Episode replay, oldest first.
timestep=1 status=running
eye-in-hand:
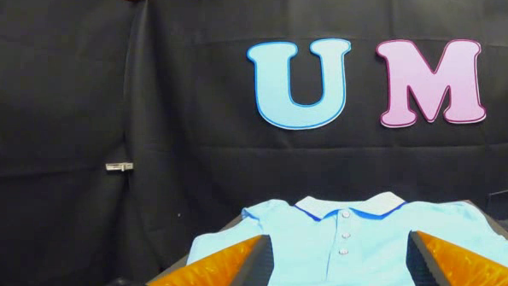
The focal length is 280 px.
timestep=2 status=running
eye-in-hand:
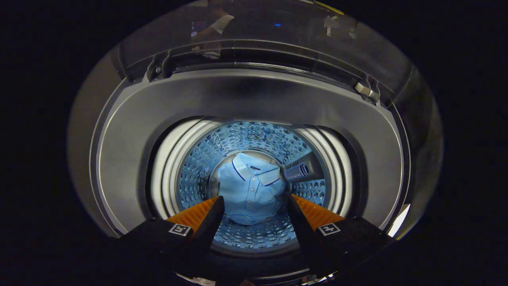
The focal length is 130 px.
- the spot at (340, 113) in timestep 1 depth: 32.8in
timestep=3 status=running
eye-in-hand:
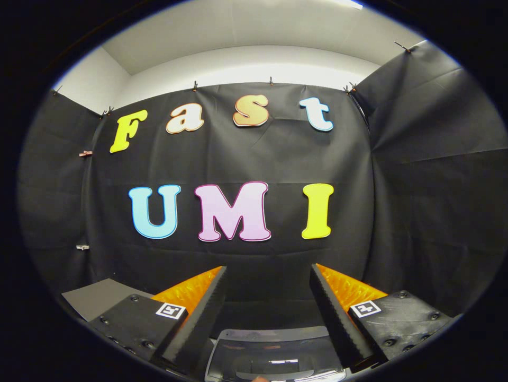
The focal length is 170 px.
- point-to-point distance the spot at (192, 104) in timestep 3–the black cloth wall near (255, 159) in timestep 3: 21.7in
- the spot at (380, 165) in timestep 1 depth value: 31.7in
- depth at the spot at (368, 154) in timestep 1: 32.1in
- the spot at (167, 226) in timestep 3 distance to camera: 31.1in
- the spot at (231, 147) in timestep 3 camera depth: 32.5in
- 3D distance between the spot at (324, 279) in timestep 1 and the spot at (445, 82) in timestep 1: 32.2in
